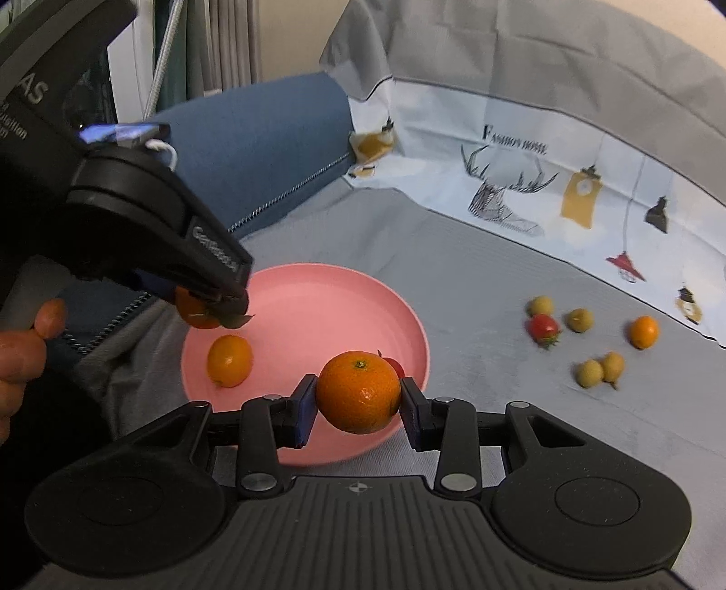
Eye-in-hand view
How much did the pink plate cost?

I can't tell the plate's price from a photo.

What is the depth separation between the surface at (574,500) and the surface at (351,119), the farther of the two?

approx. 45.0 centimeters

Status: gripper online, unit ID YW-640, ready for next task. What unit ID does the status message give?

The unit ID is YW-640.

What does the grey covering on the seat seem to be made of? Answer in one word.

Fabric

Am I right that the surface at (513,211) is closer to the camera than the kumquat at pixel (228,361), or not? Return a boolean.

false

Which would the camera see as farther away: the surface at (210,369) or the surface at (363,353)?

the surface at (210,369)

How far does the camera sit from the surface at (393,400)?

approx. 12.2 centimeters

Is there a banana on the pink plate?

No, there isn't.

